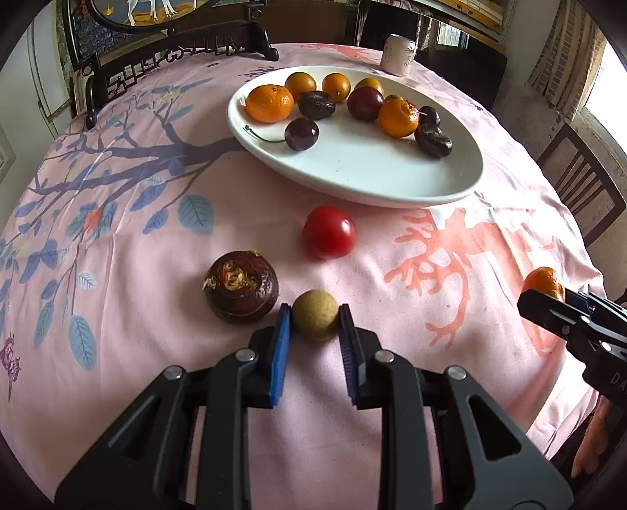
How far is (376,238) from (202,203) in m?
0.127

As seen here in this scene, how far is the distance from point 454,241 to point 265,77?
258 millimetres

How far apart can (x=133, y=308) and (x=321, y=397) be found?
122mm

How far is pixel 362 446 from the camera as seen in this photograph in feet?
0.301

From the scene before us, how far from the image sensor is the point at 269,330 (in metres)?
0.100

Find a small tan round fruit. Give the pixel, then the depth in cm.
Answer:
(315,320), 10.9 cm

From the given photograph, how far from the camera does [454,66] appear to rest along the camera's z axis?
1.148 m

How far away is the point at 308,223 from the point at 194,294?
7.9 centimetres

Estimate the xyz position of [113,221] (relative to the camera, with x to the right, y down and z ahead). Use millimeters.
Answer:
(-163, -22, 144)

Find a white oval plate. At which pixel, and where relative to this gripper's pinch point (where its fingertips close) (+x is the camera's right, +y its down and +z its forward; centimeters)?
(372, 172), offset (4.8, -9.7, 5.5)

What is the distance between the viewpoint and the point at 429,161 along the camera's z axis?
0.208 m

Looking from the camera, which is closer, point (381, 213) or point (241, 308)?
point (241, 308)

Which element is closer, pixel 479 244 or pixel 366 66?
pixel 479 244

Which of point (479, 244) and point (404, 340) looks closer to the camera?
point (404, 340)

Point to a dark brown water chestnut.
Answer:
(242, 287)

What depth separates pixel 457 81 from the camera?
1.154m

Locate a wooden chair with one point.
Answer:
(584, 188)

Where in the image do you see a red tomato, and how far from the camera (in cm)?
[328, 233], 13.1 cm

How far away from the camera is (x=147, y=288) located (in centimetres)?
12.3

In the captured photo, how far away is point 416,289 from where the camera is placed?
5.65 inches

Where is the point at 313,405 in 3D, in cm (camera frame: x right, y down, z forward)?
(0.0, 7.9, 10.3)

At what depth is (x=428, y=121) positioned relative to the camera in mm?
221
